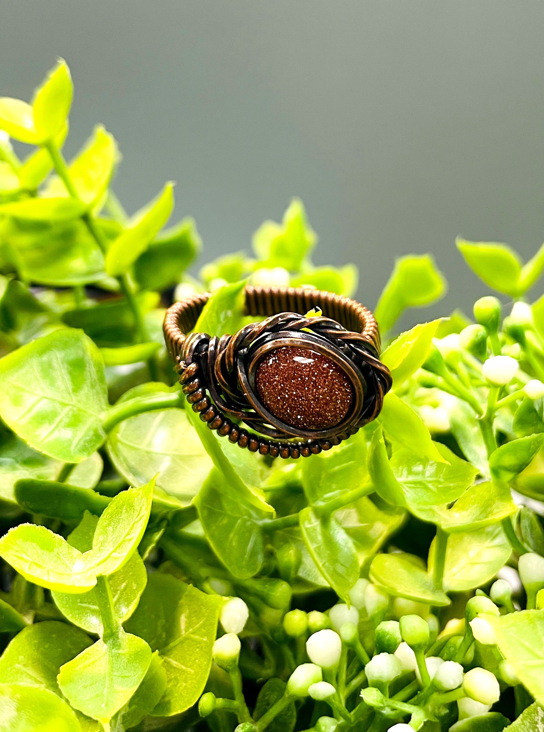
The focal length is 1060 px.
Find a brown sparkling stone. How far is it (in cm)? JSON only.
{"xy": [303, 388], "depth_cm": 10.9}
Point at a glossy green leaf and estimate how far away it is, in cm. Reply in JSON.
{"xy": [178, 637], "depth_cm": 9.9}
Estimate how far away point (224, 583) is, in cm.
10.6
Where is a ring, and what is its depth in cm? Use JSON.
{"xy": [282, 370], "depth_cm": 10.8}
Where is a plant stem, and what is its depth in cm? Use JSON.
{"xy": [140, 407], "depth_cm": 10.7}
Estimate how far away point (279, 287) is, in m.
0.134
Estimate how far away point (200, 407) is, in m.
0.105
